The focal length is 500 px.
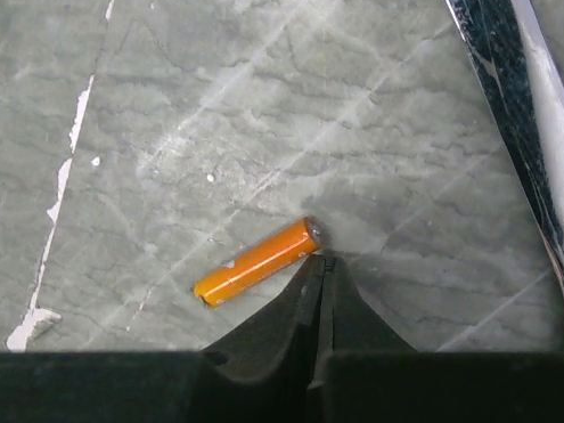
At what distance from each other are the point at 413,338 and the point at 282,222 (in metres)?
0.055

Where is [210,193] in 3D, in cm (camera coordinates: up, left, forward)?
(0.6, 2.1, 15.4)

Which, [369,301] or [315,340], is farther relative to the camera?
[369,301]

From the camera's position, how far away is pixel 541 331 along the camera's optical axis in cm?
14.4

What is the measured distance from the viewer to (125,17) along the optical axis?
0.142 metres

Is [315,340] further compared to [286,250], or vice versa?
[286,250]

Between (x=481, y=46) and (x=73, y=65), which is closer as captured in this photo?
(x=481, y=46)

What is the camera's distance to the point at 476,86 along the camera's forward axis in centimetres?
12.6

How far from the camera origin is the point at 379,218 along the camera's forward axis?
14.4 cm

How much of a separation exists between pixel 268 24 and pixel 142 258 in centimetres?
8.4

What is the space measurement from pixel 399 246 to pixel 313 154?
0.037 meters

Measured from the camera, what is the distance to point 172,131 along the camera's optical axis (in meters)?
0.150

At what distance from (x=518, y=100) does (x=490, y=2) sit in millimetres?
25

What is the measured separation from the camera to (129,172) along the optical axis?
15.8 cm

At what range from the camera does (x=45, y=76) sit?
0.154 metres

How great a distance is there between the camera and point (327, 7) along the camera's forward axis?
12.9cm

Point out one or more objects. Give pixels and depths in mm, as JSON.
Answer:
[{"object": "orange battery", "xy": [258, 260], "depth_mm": 153}, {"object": "steel wrench", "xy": [558, 160], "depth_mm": 120}]

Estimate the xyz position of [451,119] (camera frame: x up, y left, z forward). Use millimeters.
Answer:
(25, -46, 130)
